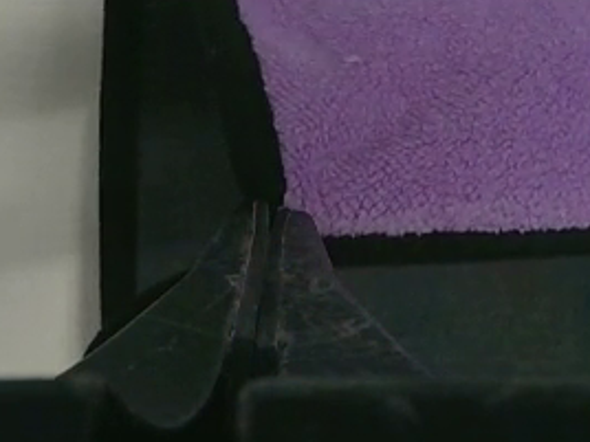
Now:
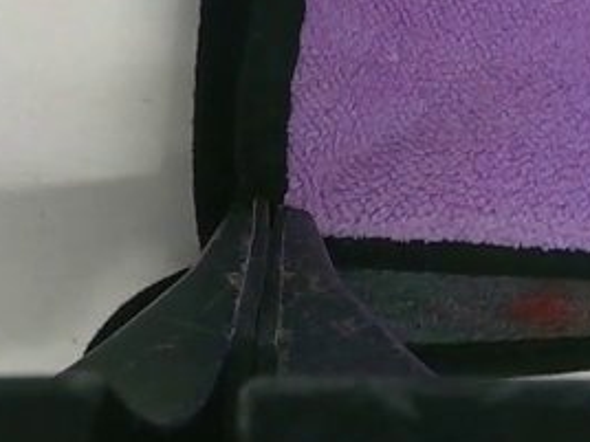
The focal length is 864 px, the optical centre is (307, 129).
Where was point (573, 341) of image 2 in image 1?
out of view
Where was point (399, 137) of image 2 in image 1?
moved
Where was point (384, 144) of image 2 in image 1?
moved
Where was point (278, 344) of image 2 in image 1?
on the gripper
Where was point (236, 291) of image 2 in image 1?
on the gripper
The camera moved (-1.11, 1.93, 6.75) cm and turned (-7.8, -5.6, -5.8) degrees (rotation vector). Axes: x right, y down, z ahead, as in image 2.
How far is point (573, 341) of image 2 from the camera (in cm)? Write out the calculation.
Match in image 1: out of view, so can't triangulate
Estimated depth: about 20.2 cm
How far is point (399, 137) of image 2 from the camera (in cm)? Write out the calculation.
Match in image 1: it moved, so can't triangulate
Estimated depth: about 16.7 cm
